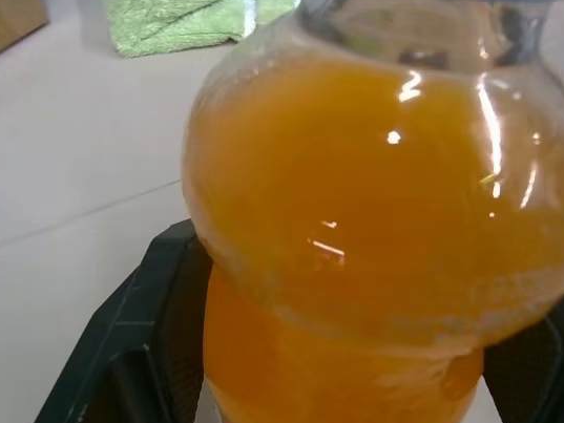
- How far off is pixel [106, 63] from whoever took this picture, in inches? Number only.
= 11.8
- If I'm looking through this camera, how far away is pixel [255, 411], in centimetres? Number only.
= 7.3
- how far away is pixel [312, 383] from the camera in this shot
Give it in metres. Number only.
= 0.069
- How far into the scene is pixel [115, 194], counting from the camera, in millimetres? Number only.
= 199
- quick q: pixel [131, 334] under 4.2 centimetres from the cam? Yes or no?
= no
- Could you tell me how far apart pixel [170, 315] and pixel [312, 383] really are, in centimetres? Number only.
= 2.6
